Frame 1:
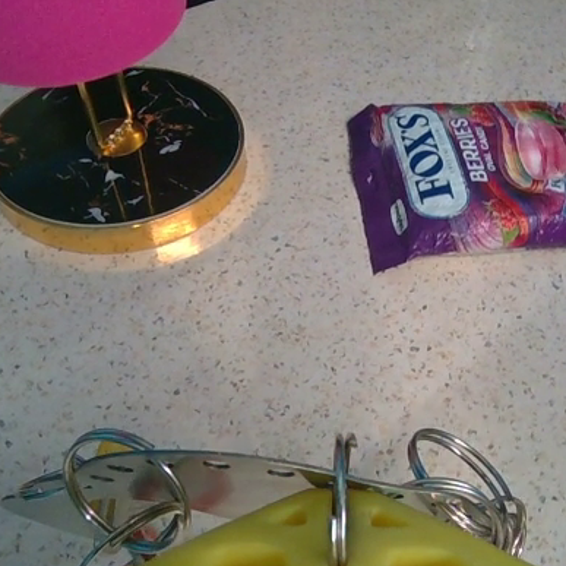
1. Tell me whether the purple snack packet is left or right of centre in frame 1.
Right.
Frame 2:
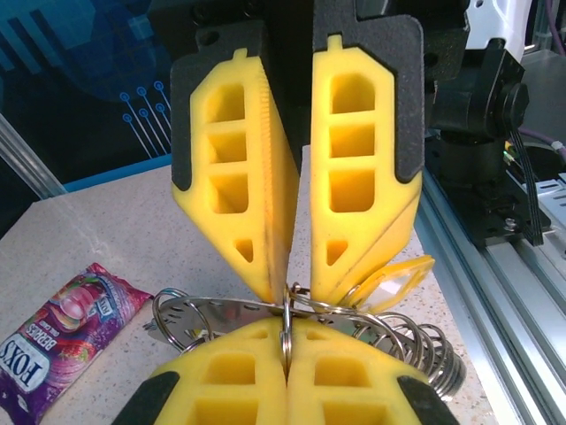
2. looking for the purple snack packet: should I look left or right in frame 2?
Left.
